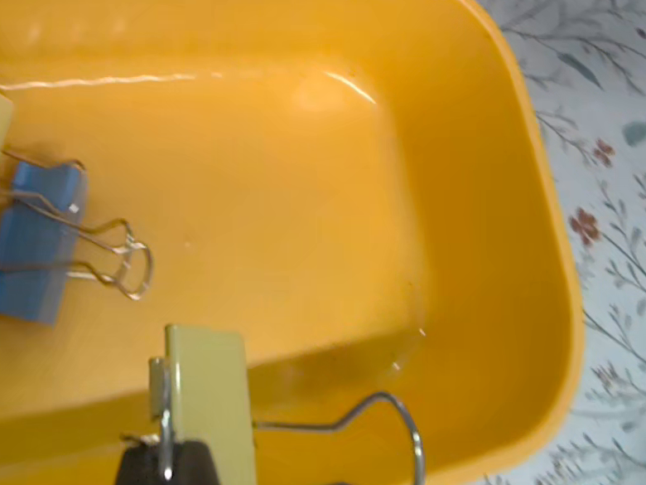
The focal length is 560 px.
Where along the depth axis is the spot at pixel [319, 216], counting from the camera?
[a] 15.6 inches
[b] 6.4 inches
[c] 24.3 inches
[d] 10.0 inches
[d]
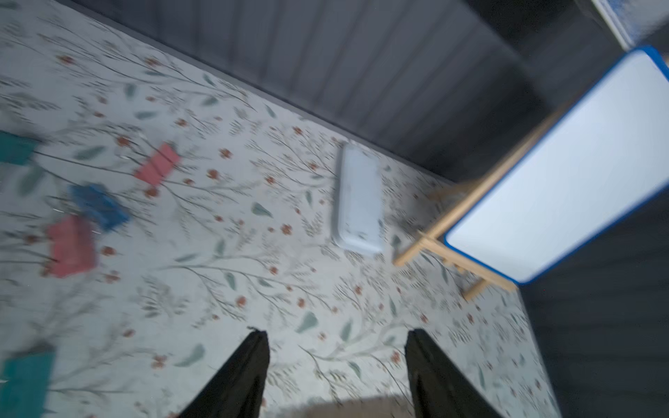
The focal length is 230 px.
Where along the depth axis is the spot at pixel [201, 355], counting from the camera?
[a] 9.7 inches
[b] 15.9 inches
[a]
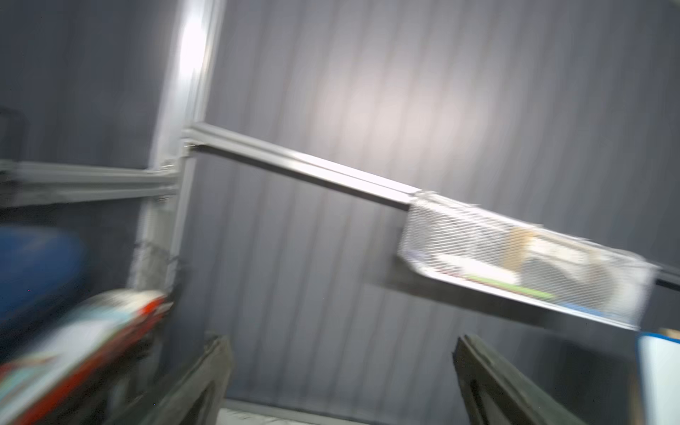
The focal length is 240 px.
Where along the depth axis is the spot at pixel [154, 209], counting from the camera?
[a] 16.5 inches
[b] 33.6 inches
[a]
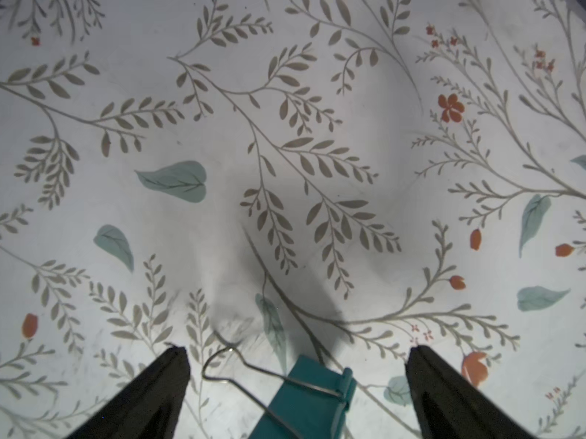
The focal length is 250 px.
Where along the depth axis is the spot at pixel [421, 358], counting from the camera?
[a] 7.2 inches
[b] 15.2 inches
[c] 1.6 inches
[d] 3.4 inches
[d]
